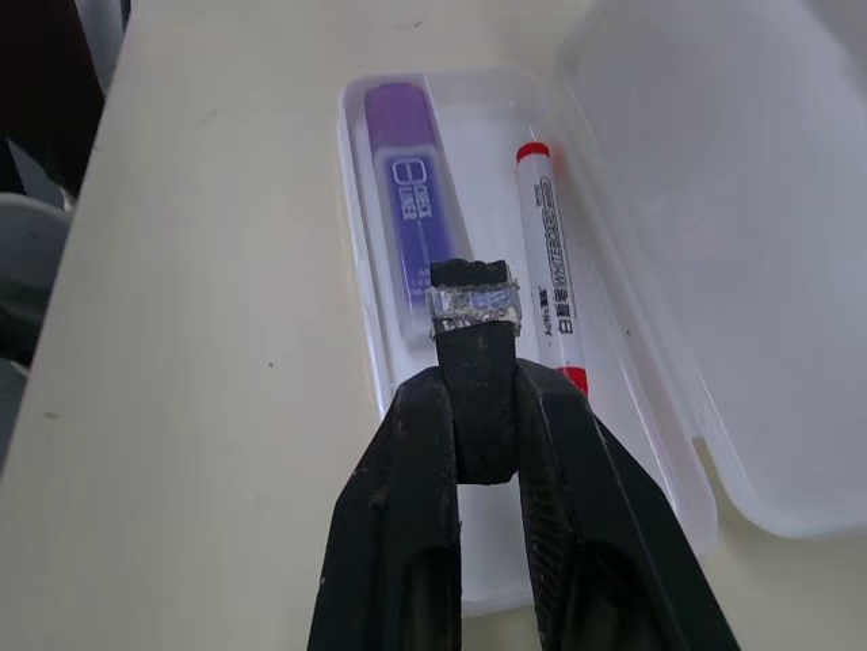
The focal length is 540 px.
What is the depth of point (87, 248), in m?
0.191
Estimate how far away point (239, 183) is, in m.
0.209
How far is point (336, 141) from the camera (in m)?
0.222
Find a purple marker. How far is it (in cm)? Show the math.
Location: (423, 223)
Opposite edges: (383, 218), (457, 206)
Span in pixels = √((457 - 383)² + (218 - 206)²) = 75 px
Physical span ≈ 2.8 cm
Depth = focal length × physical span / span in pixels = 540 × 2.8 / 75 = 20.2 cm
